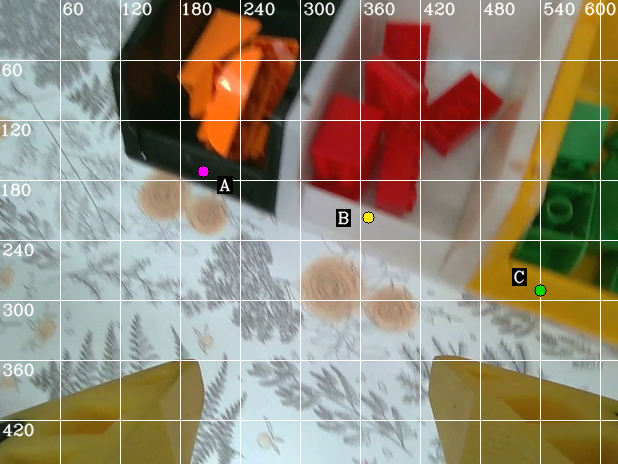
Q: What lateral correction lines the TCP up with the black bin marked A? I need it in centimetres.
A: 7.2 centimetres left or so.
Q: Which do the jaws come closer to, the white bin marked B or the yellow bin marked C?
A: The white bin is nearer.
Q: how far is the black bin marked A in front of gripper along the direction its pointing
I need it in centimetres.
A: The black bin marked A is 17.4 centimetres ahead.
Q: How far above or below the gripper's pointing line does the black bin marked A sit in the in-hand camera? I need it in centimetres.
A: I'd say 0.3 centimetres up.
